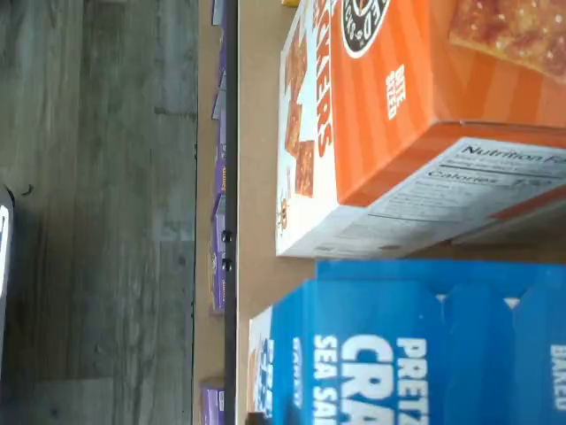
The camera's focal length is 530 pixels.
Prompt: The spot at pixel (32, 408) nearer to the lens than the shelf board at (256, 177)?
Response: no

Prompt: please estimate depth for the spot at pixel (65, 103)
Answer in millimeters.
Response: about 1054 millimeters

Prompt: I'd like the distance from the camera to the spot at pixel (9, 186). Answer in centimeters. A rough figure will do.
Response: about 100 centimeters

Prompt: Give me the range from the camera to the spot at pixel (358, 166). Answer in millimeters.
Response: about 182 millimeters

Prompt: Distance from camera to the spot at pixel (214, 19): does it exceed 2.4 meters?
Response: no

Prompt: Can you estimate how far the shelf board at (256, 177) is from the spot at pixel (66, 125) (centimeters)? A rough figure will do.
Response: about 83 centimeters

